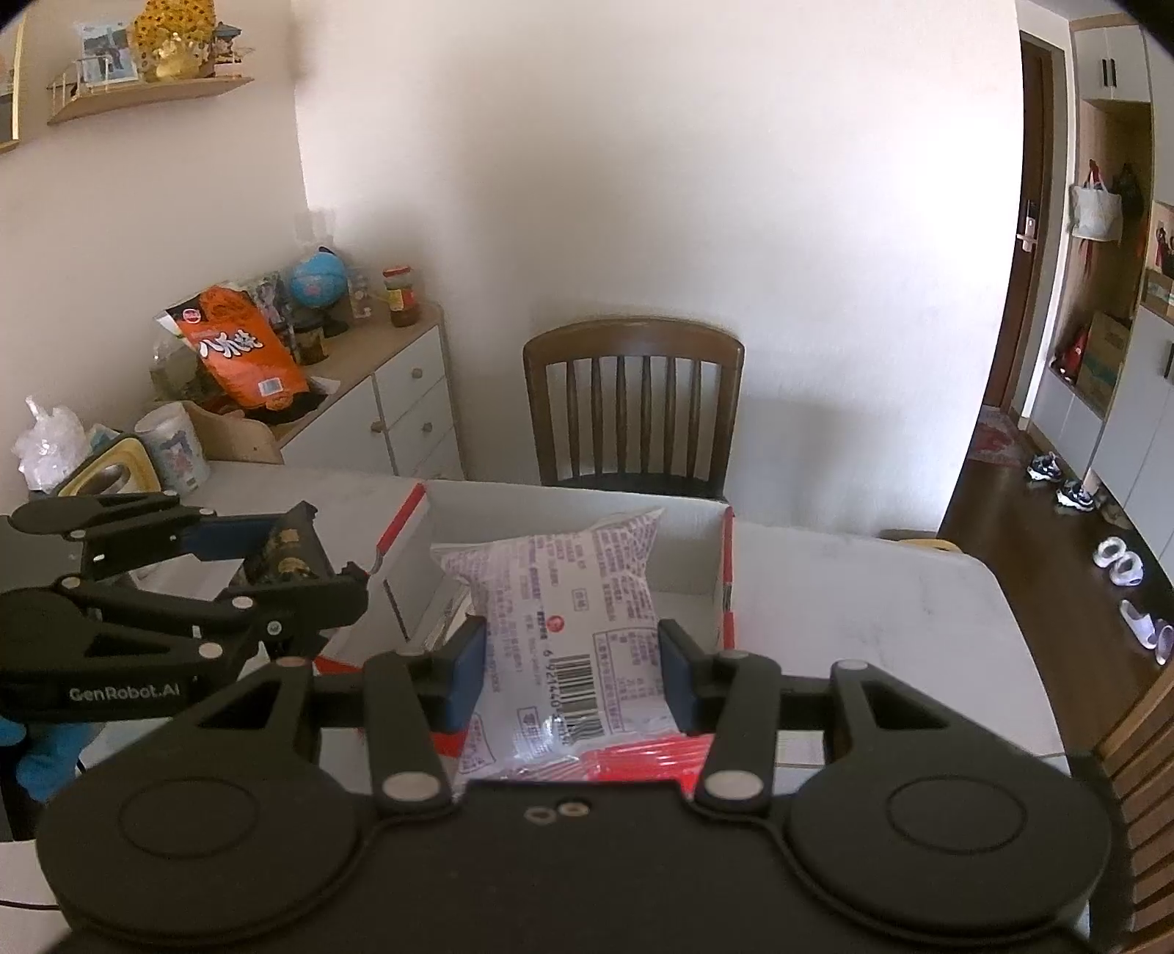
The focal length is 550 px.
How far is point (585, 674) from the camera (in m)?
0.129
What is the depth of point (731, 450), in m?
1.242
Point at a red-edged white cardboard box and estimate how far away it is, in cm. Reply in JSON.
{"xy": [722, 580], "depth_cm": 39.4}
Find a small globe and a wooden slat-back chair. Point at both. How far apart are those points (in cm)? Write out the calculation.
Small globe: at (317, 277), depth ≈ 106.8 cm
Wooden slat-back chair: at (632, 411), depth ≈ 119.1 cm
Offset across the image ≈ 77.7 cm
Depth offset = 119.1 - 106.8 = 12.3 cm
Distance = √(offset across the image² + depth offset²) = √(77.7² + 12.3²) = 78.7 cm
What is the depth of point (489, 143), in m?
0.946
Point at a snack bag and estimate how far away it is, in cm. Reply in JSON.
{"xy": [238, 352], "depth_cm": 68.3}
